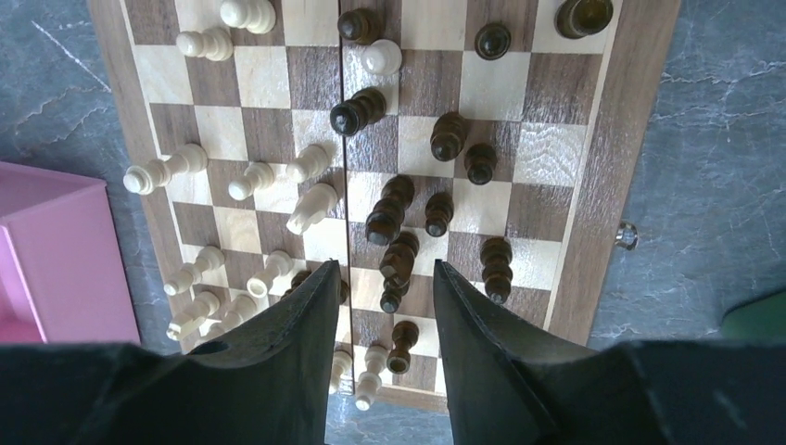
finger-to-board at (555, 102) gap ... 0.11 m
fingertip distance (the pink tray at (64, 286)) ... 0.26 m
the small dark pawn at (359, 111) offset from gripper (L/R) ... left by 0.01 m
